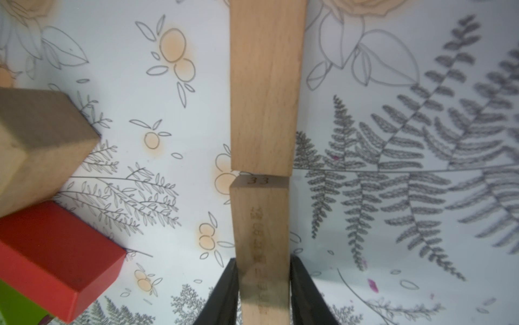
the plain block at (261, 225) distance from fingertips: 0.031 m
